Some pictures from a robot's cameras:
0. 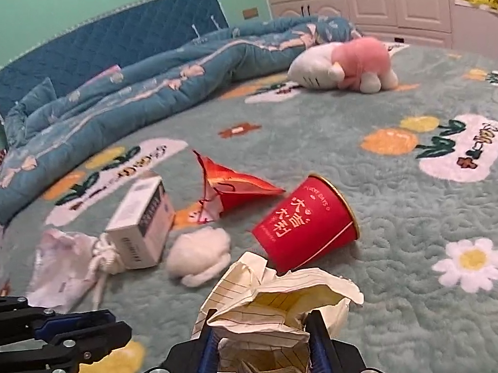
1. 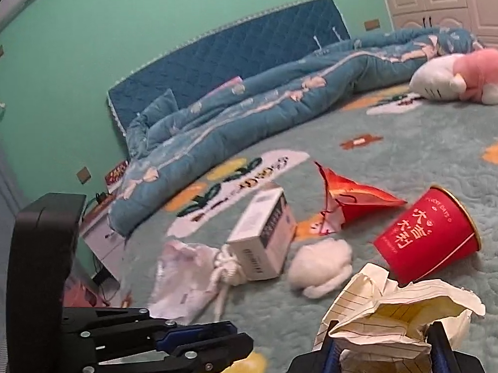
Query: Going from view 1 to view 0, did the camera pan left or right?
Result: Right
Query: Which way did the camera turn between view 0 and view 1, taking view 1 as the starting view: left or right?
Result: Right
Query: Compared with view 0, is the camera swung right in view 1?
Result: No
